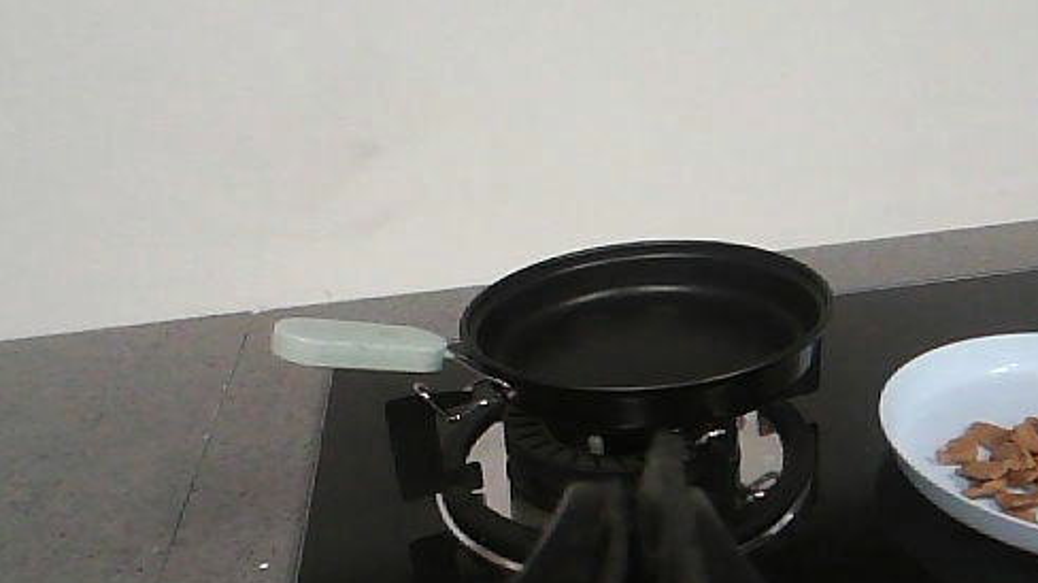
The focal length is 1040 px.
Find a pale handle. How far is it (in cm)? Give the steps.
Position in the image: (358, 347)
Opposite edges: (271, 340), (449, 352)
Span in pixels = √((449 - 271)² + (352 - 340)²) = 178 px
True span ≈ 6.5 cm
Depth = focal length × true span / span in pixels = 1040 × 6.5 / 178 = 38.0 cm
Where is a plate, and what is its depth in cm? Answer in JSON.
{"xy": [985, 384], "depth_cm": 54.1}
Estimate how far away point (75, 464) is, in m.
0.539
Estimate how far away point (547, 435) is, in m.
0.469
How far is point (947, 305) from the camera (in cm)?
66.5
